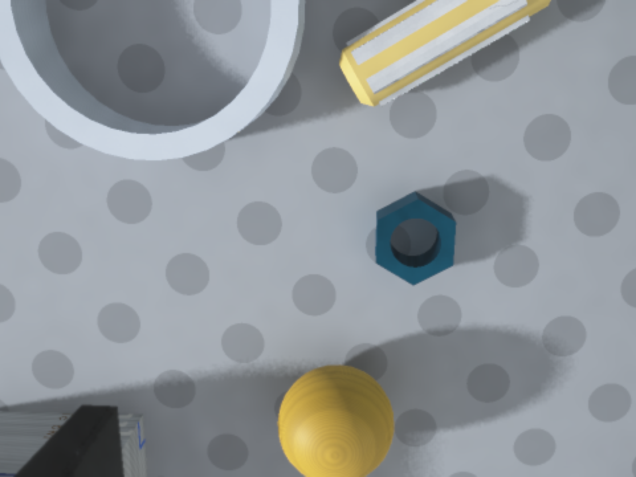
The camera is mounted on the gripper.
**Question:** What's the camera's distance to the ball @ 335,423?
(1) 22.3 centimeters
(2) 75.8 centimeters
(3) 41.2 centimeters
(4) 139.7 centimeters
**Answer:** 1

**Question:** Less than 9.7 centimeters from the camera: is that where the nut @ 425,260 is?
(1) Yes
(2) No
**Answer:** 2

**Question:** Estimate the real-world distance between the spot at pixel 361,111 and the ball @ 335,423.
(1) 20.2 centimeters
(2) 5.1 centimeters
(3) 10.1 centimeters
(4) 2.6 centimeters
**Answer:** 3

**Question:** How far back from the lens is the spot at pixel 188,272?
(1) 11.7 centimeters
(2) 117.9 centimeters
(3) 25.3 centimeters
(4) 54.6 centimeters
**Answer:** 3

**Question:** How far is it from the spot at pixel 188,272 over to the nut @ 425,260?
(1) 5.4 centimeters
(2) 3.4 centimeters
(3) 2.2 centimeters
(4) 8.4 centimeters
**Answer:** 4

